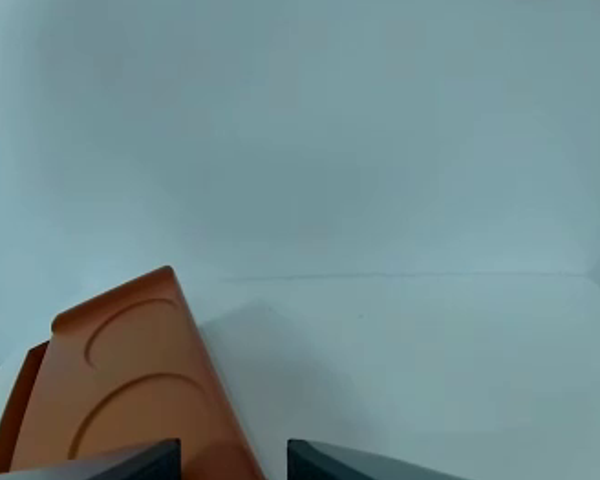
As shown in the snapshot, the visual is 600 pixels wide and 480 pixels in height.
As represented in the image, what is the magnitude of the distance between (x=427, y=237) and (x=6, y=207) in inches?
29.75

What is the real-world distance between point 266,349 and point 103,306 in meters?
0.17

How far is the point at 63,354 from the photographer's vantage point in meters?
0.14

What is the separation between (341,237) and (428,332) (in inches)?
5.62

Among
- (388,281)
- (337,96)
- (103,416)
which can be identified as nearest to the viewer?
(103,416)

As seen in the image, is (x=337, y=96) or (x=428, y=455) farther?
(x=337, y=96)

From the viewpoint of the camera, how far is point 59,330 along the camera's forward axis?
16.4cm

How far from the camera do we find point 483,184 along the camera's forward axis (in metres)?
0.28

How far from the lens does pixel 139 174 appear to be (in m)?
0.34

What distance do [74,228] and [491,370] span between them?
60.9cm

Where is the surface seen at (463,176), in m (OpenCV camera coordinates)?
(0.168, -0.070, 0.283)

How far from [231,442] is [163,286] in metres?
0.14

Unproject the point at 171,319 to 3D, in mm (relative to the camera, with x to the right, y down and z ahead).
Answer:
(-78, 47, 150)

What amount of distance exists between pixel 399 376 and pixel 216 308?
231 millimetres

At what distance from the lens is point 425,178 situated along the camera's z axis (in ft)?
0.96

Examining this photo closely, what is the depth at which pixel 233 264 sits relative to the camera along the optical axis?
37.6 cm

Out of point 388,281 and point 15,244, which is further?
point 15,244

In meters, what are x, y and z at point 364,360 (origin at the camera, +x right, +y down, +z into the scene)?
(0.063, 0.107, 0.241)

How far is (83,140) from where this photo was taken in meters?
0.32

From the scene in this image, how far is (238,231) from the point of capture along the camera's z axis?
1.163ft

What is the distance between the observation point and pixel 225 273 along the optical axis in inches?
15.12

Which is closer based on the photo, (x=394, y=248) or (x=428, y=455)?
(x=428, y=455)

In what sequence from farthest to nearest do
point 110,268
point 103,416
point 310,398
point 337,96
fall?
point 110,268, point 337,96, point 310,398, point 103,416
